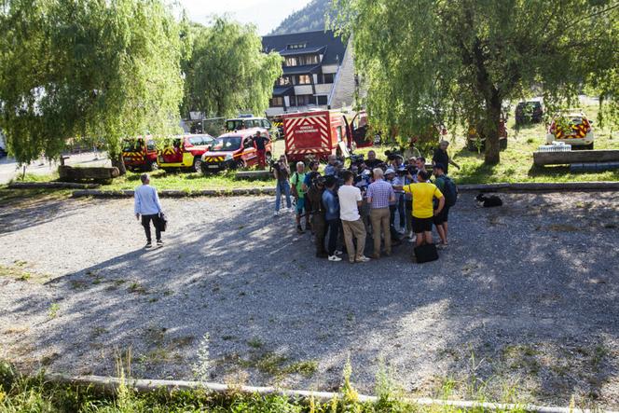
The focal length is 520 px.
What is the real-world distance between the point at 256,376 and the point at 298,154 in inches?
627

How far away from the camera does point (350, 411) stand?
5250 millimetres

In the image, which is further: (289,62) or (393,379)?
(289,62)

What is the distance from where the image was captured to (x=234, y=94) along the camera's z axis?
136 ft

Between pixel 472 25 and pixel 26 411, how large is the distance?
1389cm

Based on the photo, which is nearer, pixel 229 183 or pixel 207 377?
pixel 207 377

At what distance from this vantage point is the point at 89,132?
1908cm

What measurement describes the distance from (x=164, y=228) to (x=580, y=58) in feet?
39.6

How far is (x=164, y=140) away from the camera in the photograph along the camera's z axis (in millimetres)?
20906

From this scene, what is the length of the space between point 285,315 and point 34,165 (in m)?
29.4

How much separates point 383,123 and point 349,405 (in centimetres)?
1190

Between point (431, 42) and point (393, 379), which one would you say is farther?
point (431, 42)

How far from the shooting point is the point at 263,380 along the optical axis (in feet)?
20.1

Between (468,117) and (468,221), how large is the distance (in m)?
4.79

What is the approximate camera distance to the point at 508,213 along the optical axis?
12500mm

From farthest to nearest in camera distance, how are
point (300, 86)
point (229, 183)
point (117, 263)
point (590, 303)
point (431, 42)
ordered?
1. point (300, 86)
2. point (229, 183)
3. point (431, 42)
4. point (117, 263)
5. point (590, 303)

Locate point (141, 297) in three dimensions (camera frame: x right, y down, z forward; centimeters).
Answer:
(-295, 160, 907)

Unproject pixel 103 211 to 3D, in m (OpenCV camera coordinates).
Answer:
(-6.63, 0.15, 16.61)

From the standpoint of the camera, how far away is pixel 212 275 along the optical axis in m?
9.96

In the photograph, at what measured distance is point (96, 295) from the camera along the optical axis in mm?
9359

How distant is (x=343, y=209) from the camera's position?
32.7 feet

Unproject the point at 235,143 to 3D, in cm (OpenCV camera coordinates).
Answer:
(-319, -273, 2228)

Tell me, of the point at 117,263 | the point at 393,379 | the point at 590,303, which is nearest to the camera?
the point at 393,379
